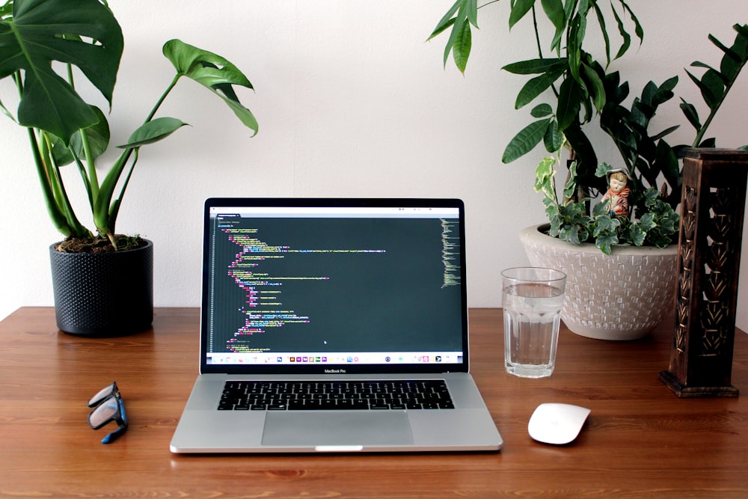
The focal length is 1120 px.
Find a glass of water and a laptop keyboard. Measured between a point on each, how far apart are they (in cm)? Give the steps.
Glass of water: pixel (532, 319), depth ≈ 144.9 cm
Laptop keyboard: pixel (334, 396), depth ≈ 136.2 cm
Offset in the image plane ≈ 26.7 cm
Depth offset = 144.9 - 136.2 = 8.7 cm
Total distance = √(offset in the image plane² + depth offset²) = √(26.7² + 8.7²) = 28.1 cm
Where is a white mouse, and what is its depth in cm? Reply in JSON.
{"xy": [556, 423], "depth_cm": 128.5}
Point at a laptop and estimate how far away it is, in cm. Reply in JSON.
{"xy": [334, 331], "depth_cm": 143.5}
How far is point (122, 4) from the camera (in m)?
1.657
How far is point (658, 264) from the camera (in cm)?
151.2
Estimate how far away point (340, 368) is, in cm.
142.6
